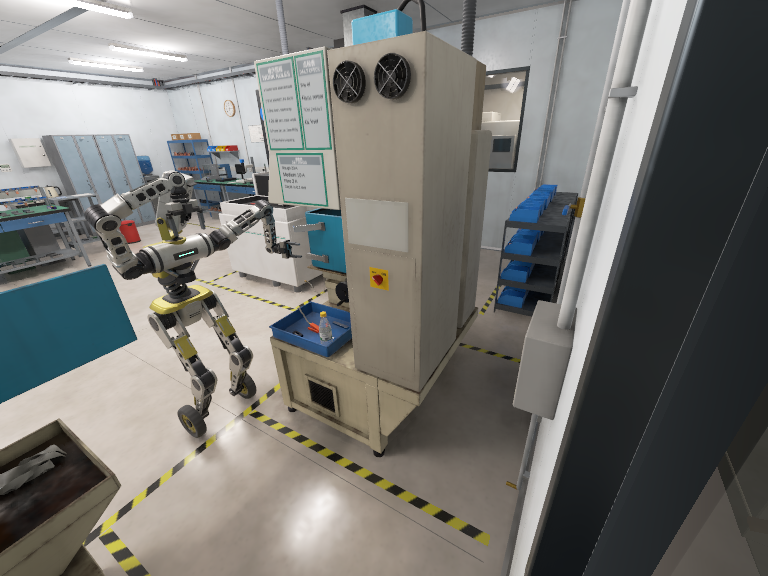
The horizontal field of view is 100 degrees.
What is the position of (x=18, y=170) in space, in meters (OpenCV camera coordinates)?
(-6.379, -2.051, 5.668)

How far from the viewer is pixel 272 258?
12.075 ft

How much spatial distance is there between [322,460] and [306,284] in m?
2.455

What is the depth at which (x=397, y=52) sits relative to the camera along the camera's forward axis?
952 mm

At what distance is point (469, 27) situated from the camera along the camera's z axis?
1.513 m

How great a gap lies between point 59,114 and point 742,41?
898.7cm

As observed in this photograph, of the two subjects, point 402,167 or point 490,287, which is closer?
point 402,167

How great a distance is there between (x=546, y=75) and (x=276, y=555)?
4948 mm

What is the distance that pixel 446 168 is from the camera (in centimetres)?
120.8

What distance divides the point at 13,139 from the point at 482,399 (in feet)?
27.175

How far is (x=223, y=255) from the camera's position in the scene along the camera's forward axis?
16.582 feet

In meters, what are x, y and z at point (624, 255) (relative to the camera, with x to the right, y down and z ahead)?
(0.148, -0.020, 0.199)

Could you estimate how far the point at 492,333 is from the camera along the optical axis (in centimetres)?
286.7

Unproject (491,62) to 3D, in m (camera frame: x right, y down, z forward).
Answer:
(1.330, -2.790, 4.018)

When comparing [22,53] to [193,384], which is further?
[22,53]

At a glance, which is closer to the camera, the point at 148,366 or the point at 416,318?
the point at 416,318

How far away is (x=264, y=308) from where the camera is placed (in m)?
3.425

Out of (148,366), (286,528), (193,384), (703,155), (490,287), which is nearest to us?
(703,155)

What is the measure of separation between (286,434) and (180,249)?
120.3 cm

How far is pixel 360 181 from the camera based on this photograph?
3.884 ft

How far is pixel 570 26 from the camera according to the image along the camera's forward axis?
3.529 m

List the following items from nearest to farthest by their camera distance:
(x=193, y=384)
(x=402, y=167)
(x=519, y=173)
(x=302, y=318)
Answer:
(x=402, y=167) → (x=193, y=384) → (x=302, y=318) → (x=519, y=173)

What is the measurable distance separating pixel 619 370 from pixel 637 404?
0.094 feet
